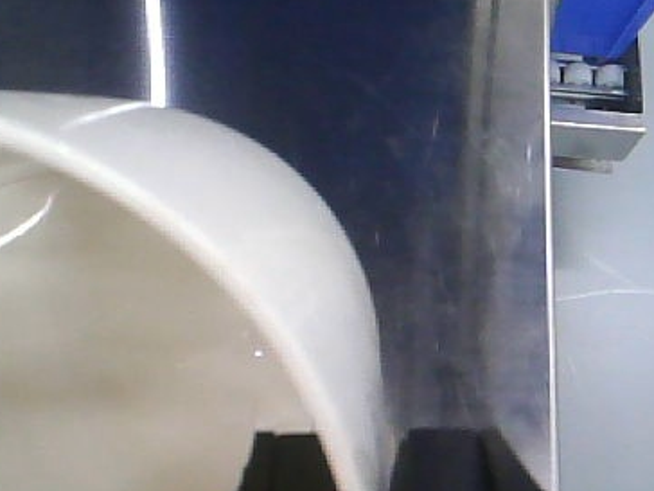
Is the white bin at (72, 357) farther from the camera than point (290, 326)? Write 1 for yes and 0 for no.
1
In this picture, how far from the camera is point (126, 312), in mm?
Around 175 mm
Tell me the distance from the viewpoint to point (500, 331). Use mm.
Around 266 mm
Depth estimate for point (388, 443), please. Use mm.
Around 242 mm
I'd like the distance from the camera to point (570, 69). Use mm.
Around 999 mm
